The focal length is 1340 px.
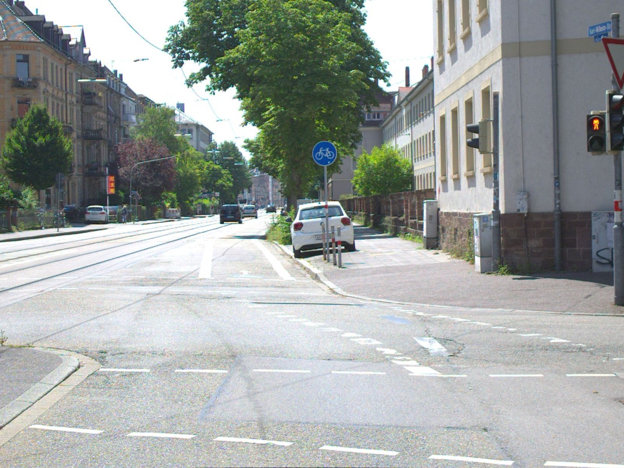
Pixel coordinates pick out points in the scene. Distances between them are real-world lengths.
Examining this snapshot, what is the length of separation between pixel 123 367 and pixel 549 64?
13693mm

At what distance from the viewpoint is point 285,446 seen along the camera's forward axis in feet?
28.0

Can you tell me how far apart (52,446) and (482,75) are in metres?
21.0

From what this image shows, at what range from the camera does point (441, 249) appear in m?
35.1

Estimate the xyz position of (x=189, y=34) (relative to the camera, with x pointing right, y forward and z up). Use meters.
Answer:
(-5.68, 61.66, 9.18)

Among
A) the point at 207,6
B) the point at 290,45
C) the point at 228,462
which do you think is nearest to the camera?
the point at 228,462

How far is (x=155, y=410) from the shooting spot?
32.2 ft

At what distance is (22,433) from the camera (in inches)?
353

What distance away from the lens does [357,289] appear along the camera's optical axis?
24331mm

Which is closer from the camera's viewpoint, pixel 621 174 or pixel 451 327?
pixel 451 327

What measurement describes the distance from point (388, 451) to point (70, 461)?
200 centimetres

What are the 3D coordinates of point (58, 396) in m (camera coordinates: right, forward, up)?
(-2.01, 10.53, -1.28)

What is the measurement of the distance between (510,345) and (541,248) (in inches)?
390

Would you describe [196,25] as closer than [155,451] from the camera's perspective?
No

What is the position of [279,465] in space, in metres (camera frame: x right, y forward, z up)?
(-0.19, 7.90, -1.36)

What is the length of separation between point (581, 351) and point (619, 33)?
7002 mm

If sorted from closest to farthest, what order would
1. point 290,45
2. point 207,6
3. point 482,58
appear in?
point 482,58 → point 290,45 → point 207,6

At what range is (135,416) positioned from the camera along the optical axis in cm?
975

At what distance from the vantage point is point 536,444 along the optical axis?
877 centimetres

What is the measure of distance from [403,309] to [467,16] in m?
12.8

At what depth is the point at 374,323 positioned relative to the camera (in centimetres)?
1664

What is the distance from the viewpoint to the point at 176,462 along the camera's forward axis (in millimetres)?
7938
